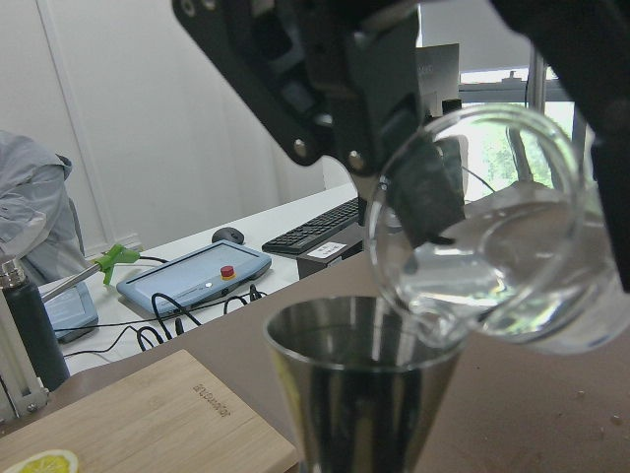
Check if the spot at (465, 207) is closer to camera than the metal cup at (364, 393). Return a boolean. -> false
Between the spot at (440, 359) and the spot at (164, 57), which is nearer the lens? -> the spot at (440, 359)
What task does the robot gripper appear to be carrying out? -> It is pouring clear liquid from one container into another.
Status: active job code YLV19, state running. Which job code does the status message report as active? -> Job code YLV19
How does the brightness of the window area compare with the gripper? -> Window bright, gripper dark
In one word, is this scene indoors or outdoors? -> Indoors
